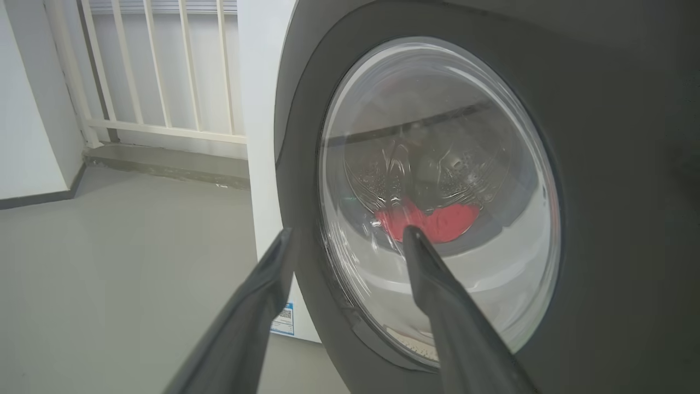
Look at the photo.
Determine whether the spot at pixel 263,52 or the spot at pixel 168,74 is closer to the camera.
The spot at pixel 263,52
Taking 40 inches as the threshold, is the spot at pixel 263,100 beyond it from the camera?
No
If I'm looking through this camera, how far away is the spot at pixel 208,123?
Around 45.4 inches
